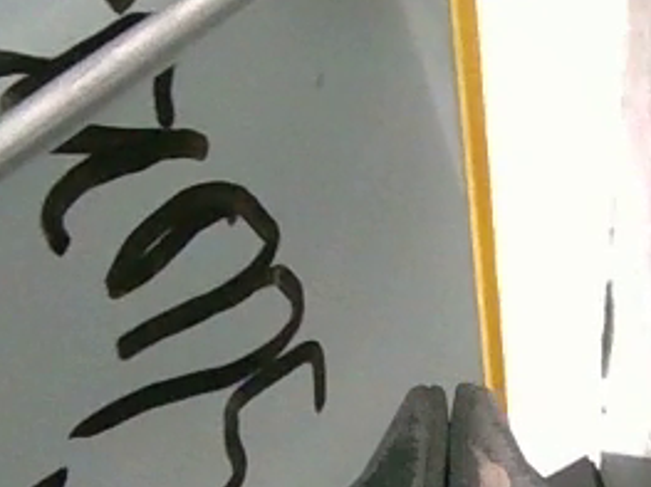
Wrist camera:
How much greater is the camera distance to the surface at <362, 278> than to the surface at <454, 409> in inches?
1.1 inches
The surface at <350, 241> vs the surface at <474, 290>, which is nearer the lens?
The surface at <350, 241>
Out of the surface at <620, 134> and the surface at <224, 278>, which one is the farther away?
The surface at <620, 134>
